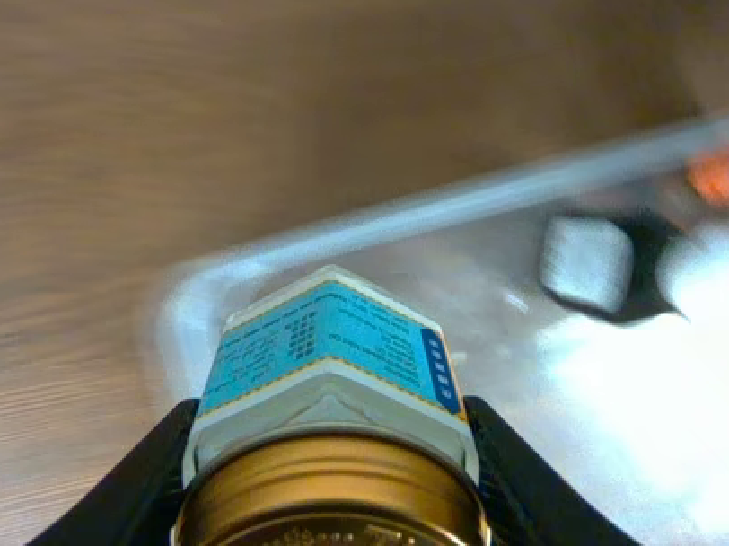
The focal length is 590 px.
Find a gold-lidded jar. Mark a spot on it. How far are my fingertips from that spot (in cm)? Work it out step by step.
Where the fingertips would meet: at (332, 430), depth ≈ 9.5 cm
Gold-lidded jar: at (325, 489), depth ≈ 6.5 cm
Forward = object depth − fingertip depth = 6.5 − 9.5 = -3.0 cm
Right of the fingertips ≈ 0.0 cm
Down from the fingertips ≈ -0.4 cm
Total distance = √(forward² + right² + down²) = √((-3.0)² + 0.0² + (-0.4)²) = 3.0 cm
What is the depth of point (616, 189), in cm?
31.8
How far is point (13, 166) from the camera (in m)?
0.268
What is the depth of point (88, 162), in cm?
27.3
